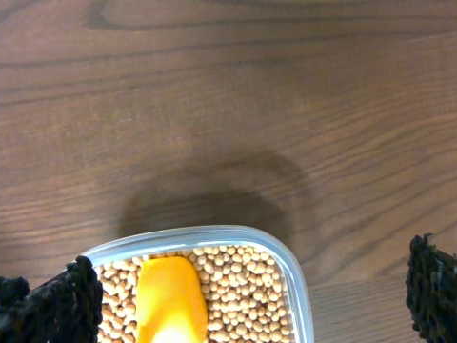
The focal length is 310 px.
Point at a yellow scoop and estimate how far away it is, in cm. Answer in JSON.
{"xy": [171, 305], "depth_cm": 17.9}
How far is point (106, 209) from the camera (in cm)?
25.9
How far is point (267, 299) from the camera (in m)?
0.21
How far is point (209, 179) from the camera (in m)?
0.26
